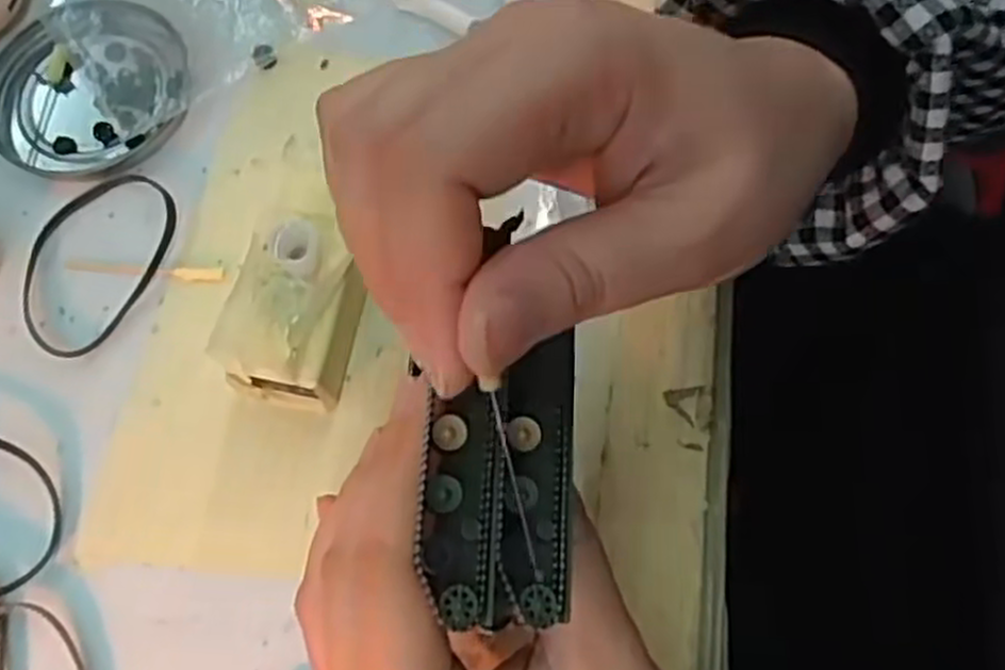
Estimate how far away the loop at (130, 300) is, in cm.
30.4
